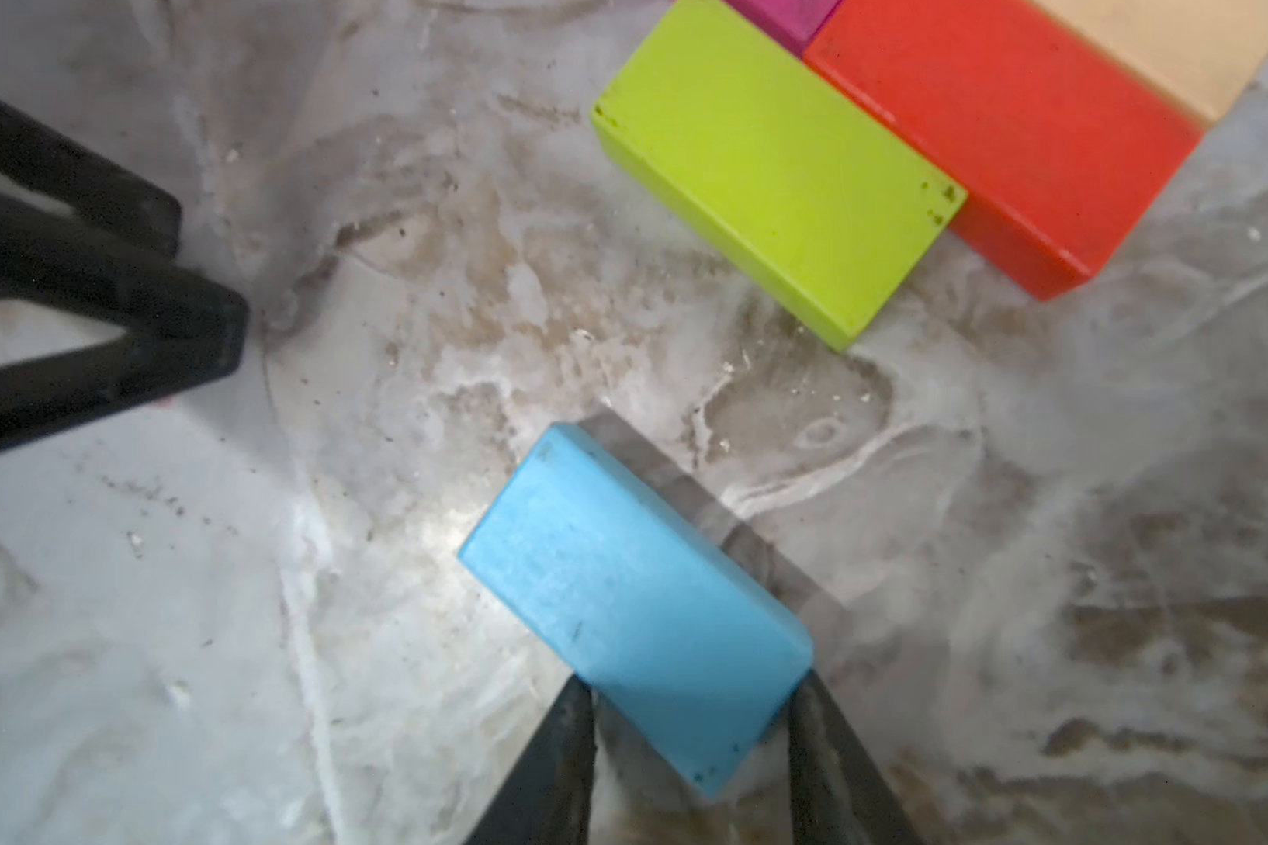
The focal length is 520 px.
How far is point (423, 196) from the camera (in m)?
0.110
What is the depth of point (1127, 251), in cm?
9.7
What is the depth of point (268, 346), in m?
0.111
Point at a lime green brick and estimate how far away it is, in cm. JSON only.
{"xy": [793, 181], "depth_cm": 8.8}
